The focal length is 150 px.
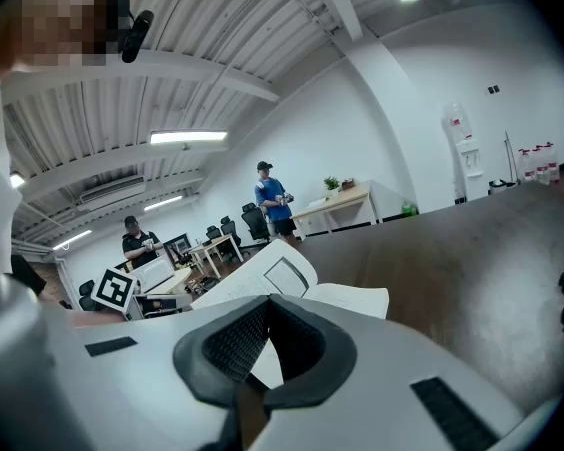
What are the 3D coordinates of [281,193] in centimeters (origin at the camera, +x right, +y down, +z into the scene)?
(-0.5, -50.2, 232.1)

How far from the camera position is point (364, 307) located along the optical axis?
10.49 inches

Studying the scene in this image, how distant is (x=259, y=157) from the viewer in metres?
3.078

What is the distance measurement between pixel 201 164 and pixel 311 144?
3.520 meters

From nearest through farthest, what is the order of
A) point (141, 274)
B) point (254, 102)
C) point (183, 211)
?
point (141, 274), point (254, 102), point (183, 211)

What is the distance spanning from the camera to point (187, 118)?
199.8 centimetres

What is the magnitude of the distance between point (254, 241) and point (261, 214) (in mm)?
1038

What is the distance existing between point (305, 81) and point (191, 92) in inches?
70.97

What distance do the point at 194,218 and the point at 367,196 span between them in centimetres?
562.3

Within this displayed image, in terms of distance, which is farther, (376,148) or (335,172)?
(335,172)

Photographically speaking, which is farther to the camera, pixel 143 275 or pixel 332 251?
pixel 143 275

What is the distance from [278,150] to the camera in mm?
2775

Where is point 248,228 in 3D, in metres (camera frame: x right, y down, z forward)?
(-0.957, 0.089, 4.216)

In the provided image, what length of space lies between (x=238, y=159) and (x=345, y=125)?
252.8 cm

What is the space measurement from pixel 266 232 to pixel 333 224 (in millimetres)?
1443

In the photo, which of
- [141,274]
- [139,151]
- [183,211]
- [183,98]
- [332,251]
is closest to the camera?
[332,251]

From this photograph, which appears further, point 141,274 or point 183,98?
point 183,98

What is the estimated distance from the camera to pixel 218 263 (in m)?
4.088

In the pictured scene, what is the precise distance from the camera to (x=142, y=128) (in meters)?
1.543

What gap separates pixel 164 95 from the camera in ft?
4.181

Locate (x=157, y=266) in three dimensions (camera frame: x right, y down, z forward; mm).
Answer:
(-1308, 452, 1269)

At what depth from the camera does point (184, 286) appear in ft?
9.947

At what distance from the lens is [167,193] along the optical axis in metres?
4.291
